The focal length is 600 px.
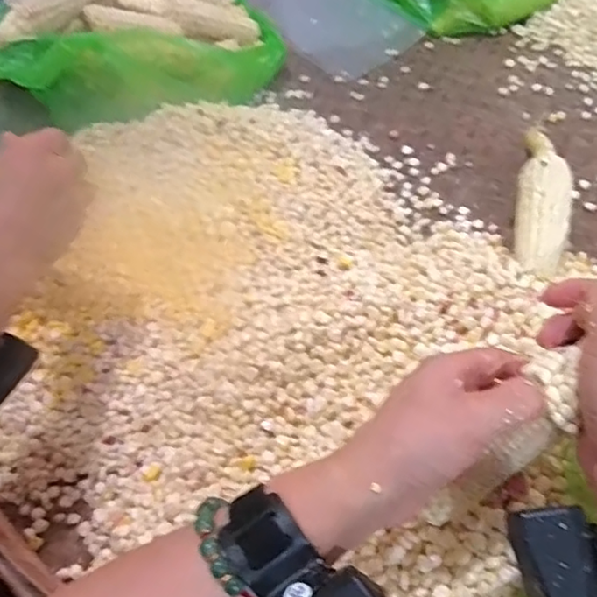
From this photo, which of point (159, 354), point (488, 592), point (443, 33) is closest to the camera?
point (488, 592)

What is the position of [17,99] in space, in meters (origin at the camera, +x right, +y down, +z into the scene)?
(-0.331, -0.230, 0.772)

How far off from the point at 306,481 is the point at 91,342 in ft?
0.963

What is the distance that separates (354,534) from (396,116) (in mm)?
550

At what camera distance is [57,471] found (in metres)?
0.455

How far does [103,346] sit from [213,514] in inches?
9.96

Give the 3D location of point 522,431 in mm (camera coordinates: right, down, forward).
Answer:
(122, 73, 310)

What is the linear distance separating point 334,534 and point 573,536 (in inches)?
4.40

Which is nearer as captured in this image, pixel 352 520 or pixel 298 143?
pixel 352 520

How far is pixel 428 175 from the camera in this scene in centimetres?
63.9

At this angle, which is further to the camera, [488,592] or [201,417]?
[201,417]

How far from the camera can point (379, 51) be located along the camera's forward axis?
2.823ft

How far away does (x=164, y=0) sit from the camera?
2.472 feet

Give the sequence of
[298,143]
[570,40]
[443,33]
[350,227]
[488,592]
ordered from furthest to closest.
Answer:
[443,33]
[570,40]
[298,143]
[350,227]
[488,592]

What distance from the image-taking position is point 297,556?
0.277 meters

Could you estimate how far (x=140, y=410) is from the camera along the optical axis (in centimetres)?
47.3

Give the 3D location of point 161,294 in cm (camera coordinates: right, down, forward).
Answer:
(-11.9, -0.1, 54.2)

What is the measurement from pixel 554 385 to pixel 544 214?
26.0 cm

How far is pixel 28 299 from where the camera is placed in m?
0.553

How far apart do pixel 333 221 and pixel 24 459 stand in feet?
1.101

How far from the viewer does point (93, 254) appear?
0.588 metres

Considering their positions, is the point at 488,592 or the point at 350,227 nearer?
the point at 488,592

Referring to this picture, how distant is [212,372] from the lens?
0.470 meters
